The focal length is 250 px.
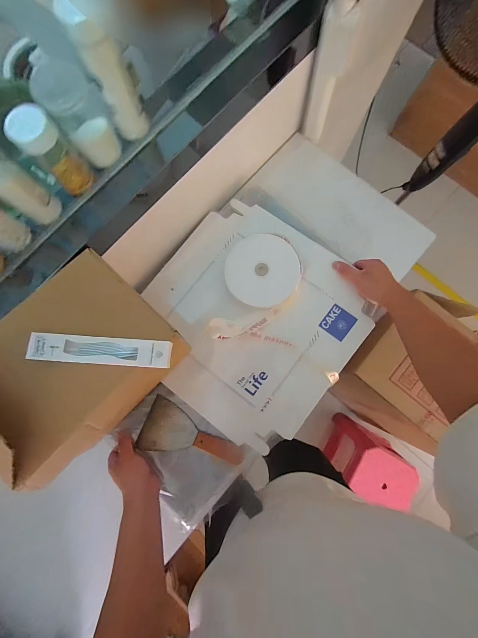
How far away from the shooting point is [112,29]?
43.0 centimetres

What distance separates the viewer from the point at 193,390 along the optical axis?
1.564 ft

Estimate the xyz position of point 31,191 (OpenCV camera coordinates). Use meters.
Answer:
(-0.245, -0.151, 0.299)

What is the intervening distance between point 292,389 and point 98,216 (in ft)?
1.44

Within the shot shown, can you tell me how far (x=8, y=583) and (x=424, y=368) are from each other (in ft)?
2.58

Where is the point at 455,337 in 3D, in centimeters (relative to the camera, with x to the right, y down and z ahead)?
(29.0, 2.5, 33.9)

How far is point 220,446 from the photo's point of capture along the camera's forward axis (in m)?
0.46

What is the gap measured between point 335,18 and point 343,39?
3.2 cm

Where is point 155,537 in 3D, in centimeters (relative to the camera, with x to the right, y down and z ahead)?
(-12.0, 31.6, 36.6)

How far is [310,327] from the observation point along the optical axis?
1.587 ft

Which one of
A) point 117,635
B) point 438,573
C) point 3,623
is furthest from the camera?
point 3,623

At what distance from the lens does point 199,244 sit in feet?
1.74

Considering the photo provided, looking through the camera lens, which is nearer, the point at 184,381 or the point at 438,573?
the point at 438,573

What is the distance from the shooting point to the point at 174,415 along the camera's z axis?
480 millimetres

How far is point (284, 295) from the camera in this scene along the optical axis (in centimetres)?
48.2

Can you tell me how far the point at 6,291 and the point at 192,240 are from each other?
0.31 metres

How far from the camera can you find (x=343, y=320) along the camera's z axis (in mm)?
480

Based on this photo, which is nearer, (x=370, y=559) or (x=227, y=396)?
(x=370, y=559)

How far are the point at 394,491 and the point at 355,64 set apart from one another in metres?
1.32

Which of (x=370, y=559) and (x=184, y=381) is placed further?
(x=184, y=381)

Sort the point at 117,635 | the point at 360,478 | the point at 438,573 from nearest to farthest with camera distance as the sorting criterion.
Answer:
the point at 438,573
the point at 117,635
the point at 360,478

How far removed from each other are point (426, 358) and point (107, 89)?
1.778 feet

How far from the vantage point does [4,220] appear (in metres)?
0.30
